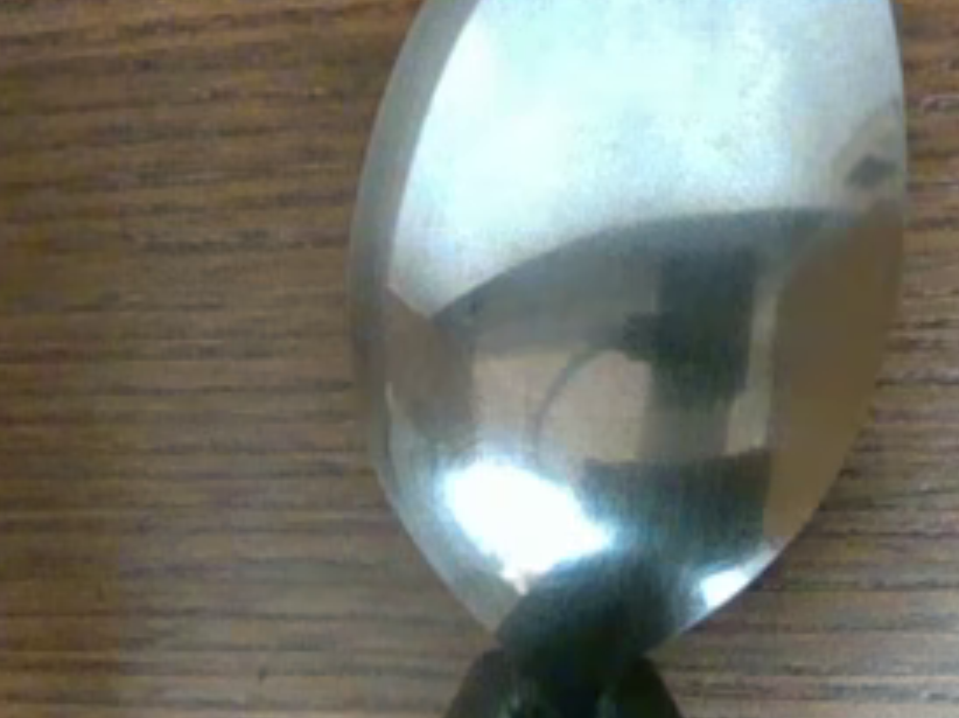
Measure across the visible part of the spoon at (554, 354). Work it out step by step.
Actual span ≈ 4.1 cm
Endpoints: (354, 346), (875, 368)
Span in pixels = √((875 − 354)² + (368 − 346)²) = 521 px
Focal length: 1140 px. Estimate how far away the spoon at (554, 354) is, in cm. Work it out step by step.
Depth = focal length × actual span / span in pixels = 1140 × 4.1 / 521 = 9.0 cm
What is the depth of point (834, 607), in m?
0.10
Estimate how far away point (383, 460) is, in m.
0.09
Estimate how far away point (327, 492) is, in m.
0.10
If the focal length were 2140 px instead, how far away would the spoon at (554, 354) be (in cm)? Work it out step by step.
Depth = focal length × actual span / span in pixels = 2140 × 4.1 / 521 = 16.8 cm
